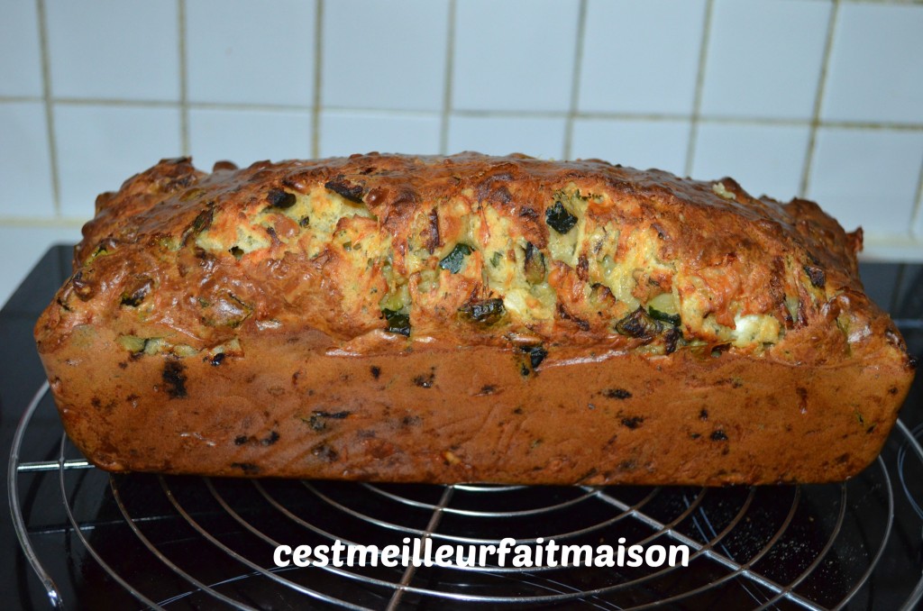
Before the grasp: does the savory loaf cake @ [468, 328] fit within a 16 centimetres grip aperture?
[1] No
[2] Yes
2
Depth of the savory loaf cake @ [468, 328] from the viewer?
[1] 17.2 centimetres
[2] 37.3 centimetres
2
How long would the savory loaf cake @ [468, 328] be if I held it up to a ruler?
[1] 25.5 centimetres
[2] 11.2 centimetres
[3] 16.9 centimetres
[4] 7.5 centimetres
1
